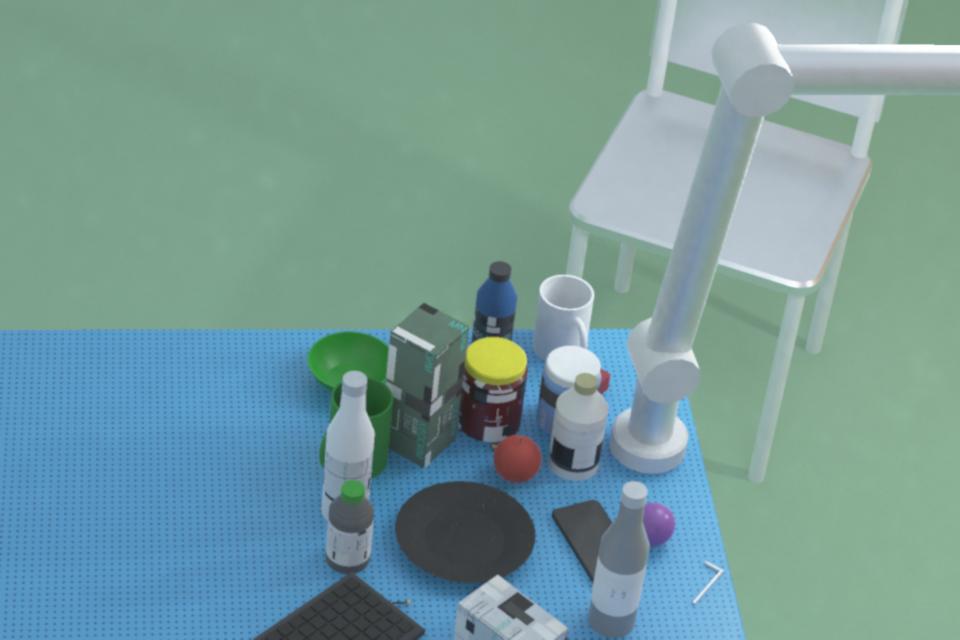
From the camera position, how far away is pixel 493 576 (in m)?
3.230

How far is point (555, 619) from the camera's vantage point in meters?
3.111

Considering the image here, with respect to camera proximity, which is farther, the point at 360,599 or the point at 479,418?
the point at 479,418

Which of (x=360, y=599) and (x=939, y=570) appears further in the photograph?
(x=939, y=570)

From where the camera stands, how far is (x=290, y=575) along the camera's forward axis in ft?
10.572

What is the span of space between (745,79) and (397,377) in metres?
0.634

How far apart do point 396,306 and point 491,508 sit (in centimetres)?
146.3

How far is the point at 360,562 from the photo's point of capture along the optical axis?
3225mm

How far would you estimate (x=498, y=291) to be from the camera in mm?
3467

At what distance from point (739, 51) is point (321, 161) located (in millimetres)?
2134

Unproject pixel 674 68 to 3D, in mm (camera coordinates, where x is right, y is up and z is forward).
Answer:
(412, 533, 5421)

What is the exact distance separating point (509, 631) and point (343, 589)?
0.762 ft

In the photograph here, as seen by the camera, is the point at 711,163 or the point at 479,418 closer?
the point at 711,163

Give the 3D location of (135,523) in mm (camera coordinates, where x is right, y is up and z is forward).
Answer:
(-440, -260, 3266)

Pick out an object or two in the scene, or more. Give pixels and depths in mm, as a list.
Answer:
- bowl (347, 357): 3527 mm
- ball (658, 523): 3281 mm

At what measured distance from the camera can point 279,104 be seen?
5199 millimetres

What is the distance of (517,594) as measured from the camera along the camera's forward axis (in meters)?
3.137

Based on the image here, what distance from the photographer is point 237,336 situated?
355.3 cm
